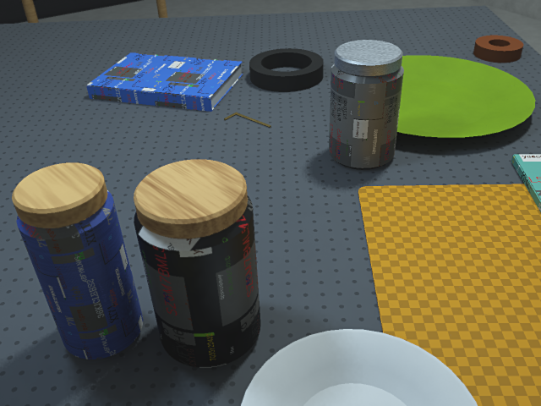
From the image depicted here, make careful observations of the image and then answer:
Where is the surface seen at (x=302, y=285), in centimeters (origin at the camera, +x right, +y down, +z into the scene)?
(2.7, 7.0, 46.4)

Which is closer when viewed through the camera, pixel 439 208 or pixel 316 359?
pixel 316 359

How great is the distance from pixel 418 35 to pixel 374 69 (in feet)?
1.562

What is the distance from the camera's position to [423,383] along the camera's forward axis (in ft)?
1.196

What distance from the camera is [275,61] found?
84.9cm

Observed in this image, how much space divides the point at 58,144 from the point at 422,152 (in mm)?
444

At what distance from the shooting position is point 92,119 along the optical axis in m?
0.734

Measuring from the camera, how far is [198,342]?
37.6cm

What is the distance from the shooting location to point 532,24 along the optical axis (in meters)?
3.077

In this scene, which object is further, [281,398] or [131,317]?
[131,317]

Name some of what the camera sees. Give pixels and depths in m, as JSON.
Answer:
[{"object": "book", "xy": [166, 81], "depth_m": 0.777}, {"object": "plate", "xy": [459, 98], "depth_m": 0.737}]

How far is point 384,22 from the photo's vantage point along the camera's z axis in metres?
1.018

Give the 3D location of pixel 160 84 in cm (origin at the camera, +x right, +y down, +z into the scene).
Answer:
(-15.6, -16.8, 77.1)

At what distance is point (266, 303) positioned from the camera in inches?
17.69

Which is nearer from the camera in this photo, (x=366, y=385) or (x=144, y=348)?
(x=366, y=385)

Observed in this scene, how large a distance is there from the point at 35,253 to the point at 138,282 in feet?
0.450

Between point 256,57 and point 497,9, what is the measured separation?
300.2 cm

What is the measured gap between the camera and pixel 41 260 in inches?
13.69
